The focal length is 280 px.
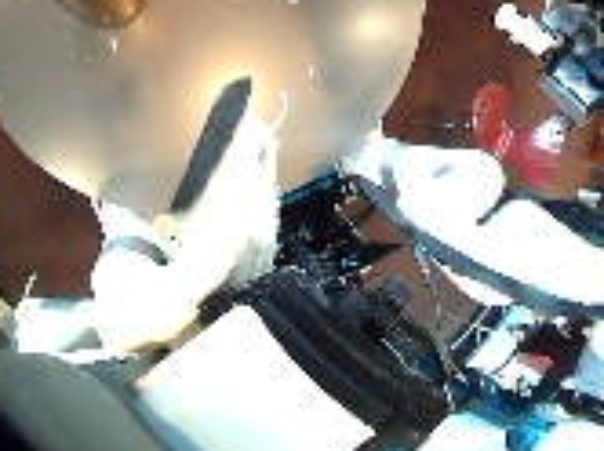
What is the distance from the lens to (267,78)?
0.381 m

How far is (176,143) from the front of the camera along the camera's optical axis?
0.382m

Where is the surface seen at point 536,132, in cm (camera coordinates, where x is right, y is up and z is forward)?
(130.3, 36.2, 117.3)

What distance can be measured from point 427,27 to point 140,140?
5.564 feet

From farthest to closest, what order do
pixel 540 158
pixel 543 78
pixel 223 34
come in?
pixel 540 158, pixel 223 34, pixel 543 78

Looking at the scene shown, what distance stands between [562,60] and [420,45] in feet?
5.026

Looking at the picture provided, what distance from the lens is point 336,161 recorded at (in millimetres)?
499

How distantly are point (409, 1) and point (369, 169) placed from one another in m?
0.367

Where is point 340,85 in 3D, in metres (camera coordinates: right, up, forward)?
(0.062, 0.234, 0.432)

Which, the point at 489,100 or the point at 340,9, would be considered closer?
the point at 340,9

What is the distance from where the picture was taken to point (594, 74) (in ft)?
0.410

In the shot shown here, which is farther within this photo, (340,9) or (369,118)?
(369,118)

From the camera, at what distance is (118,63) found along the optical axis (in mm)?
299

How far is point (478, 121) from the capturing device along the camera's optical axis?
1.197m

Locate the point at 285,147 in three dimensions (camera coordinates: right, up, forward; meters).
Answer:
(-0.028, 0.122, 0.447)

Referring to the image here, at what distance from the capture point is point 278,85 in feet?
1.289

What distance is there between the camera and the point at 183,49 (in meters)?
0.320

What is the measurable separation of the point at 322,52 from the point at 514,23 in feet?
1.035

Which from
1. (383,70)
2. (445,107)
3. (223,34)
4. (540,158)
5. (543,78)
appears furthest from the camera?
(445,107)

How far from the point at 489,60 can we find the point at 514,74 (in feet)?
1.842

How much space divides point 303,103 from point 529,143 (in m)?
1.423

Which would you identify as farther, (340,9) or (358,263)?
(358,263)

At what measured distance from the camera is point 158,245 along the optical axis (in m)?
0.414
